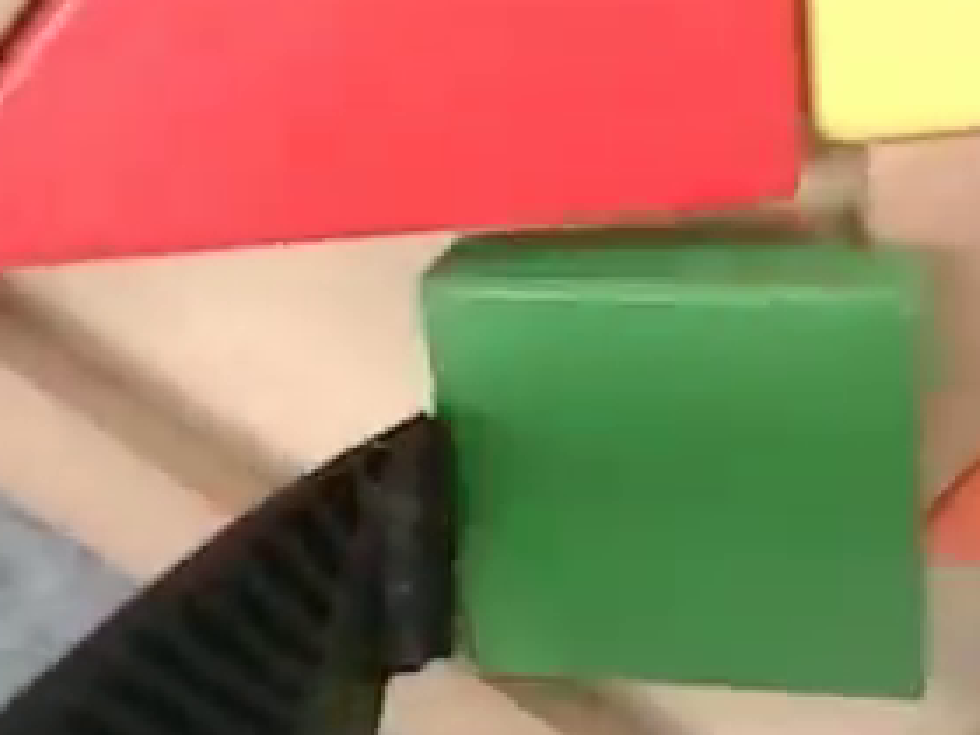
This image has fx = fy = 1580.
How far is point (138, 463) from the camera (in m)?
0.142
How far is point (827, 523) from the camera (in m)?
0.130
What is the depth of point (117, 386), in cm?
14.4
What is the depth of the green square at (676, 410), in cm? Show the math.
Actual span ≈ 3.9 cm
Edges: (670, 679), (681, 231)
Apparent span = √((681 − 670)² + (679 − 231)²) = 448 px
Depth = focal length × actual span ÷ apparent span = 1580 × 3.9 ÷ 448 = 13.8 cm
